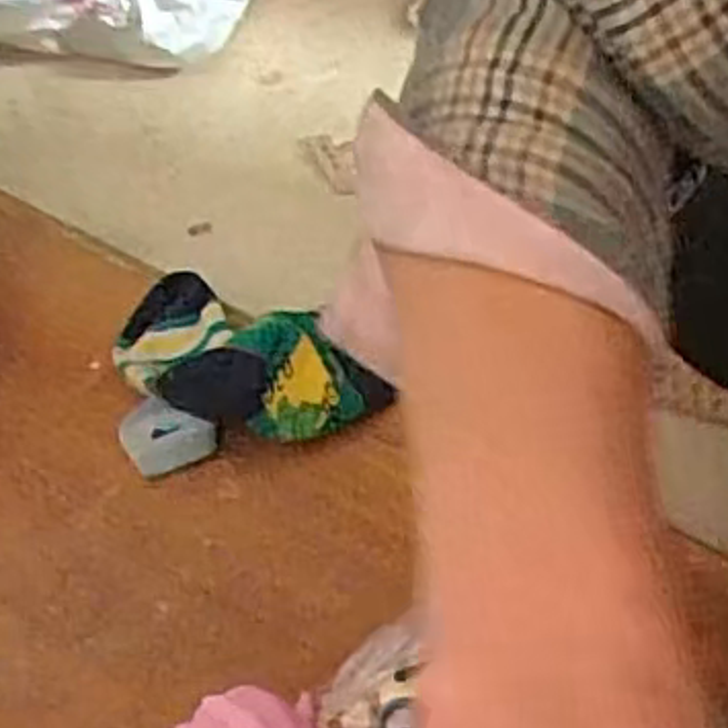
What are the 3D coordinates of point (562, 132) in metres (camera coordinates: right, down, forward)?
(0.049, -0.056, 0.284)

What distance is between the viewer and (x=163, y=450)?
1.995 feet

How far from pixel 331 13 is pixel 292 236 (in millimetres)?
220

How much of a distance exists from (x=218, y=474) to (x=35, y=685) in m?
0.137

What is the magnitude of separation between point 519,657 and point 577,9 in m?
0.167

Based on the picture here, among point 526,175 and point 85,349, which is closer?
point 526,175

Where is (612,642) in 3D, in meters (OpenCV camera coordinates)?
(0.047, 0.053, 0.215)

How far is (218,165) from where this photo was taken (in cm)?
77.8

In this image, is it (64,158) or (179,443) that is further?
(64,158)

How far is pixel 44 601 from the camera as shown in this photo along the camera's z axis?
0.568m

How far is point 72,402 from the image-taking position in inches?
25.11

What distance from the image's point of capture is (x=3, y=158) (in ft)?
2.526

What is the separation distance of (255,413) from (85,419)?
3.98 inches

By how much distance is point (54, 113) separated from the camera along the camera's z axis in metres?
0.799

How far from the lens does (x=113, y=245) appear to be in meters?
0.725

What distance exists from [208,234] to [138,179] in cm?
6.2

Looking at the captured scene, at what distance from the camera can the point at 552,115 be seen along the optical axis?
11.27 inches

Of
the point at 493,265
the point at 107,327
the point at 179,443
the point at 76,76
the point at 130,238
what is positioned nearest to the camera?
the point at 493,265

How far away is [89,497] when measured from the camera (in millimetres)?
605

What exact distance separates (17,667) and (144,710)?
0.065 metres

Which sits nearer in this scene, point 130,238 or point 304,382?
point 304,382

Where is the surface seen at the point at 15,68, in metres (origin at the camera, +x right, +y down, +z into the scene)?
(-0.237, -0.200, 0.829)

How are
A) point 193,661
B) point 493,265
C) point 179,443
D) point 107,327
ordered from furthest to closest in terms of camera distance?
point 107,327 > point 179,443 > point 193,661 > point 493,265
